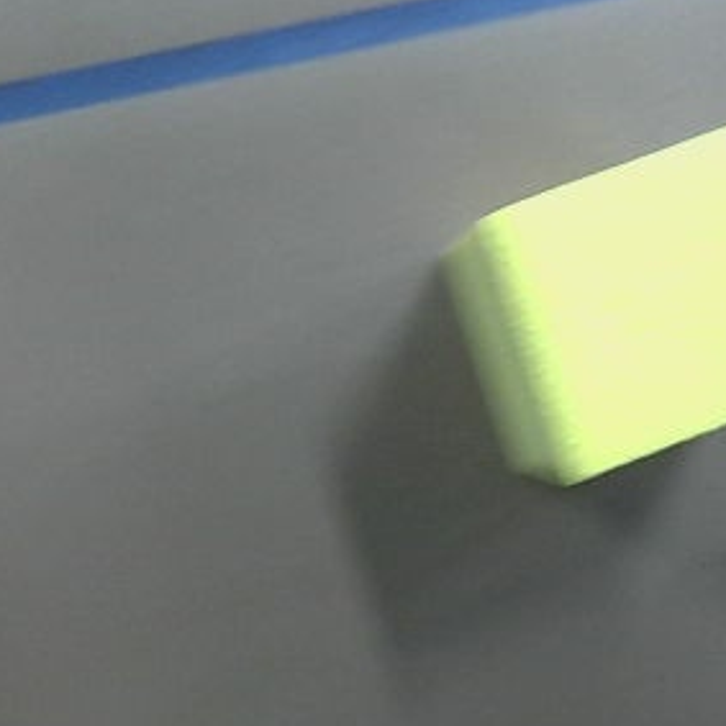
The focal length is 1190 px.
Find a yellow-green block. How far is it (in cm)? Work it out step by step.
Position in the image: (640, 309)
Edges: (592, 175), (687, 438)
Span in pixels = √((687 - 592)² + (438 - 175)²) = 280 px
True span ≈ 5.9 cm
Depth = focal length × true span / span in pixels = 1190 × 5.9 / 280 = 25.1 cm
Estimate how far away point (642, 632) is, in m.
0.32
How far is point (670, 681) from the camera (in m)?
0.32
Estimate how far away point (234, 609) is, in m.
0.30
